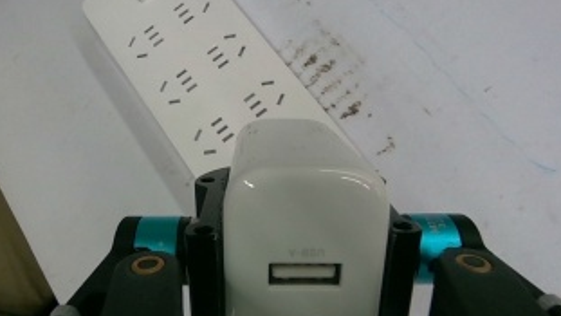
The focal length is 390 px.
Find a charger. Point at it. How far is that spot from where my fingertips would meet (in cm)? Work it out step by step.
Where the fingertips would meet: at (275, 199), depth ≈ 11.2 cm
Charger: at (305, 259), depth ≈ 7.4 cm
Forward = object depth - fingertip depth = 7.4 - 11.2 = -3.8 cm
Right of the fingertips ≈ 0.3 cm
Down from the fingertips ≈ 0.9 cm
Distance = √(forward² + right² + down²) = √((-3.8)² + 0.3² + 0.9²) = 3.9 cm
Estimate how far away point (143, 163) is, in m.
0.279
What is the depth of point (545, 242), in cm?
22.5
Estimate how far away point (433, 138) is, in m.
0.247
